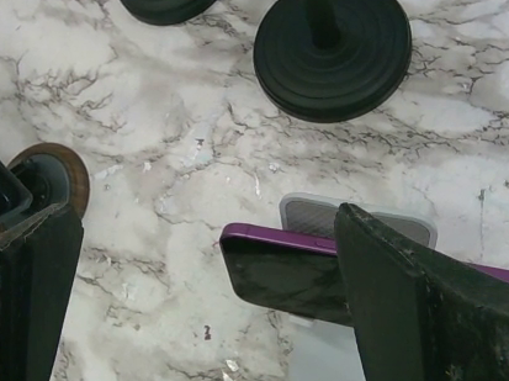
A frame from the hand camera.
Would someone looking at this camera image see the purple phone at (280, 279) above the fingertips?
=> no
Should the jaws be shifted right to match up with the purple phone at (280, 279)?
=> yes
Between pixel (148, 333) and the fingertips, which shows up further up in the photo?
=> the fingertips
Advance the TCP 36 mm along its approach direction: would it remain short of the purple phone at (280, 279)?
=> no
